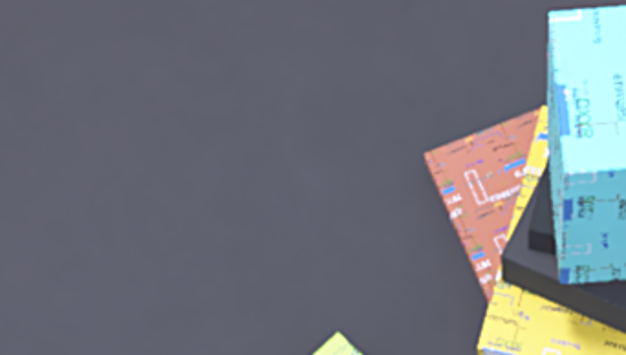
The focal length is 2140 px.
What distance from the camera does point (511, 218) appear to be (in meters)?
1.404

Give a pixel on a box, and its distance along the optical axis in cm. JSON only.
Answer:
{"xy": [610, 141], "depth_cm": 113.6}

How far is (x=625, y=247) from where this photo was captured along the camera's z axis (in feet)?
4.048

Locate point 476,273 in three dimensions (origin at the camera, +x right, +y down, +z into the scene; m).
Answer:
(0.107, 0.063, 1.393)

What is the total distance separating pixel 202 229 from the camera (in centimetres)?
143.5

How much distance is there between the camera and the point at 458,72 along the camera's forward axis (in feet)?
4.804

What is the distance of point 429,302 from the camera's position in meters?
1.399

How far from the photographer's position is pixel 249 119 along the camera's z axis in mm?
1465

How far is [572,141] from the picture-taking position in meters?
1.138

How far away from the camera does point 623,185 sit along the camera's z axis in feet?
3.775
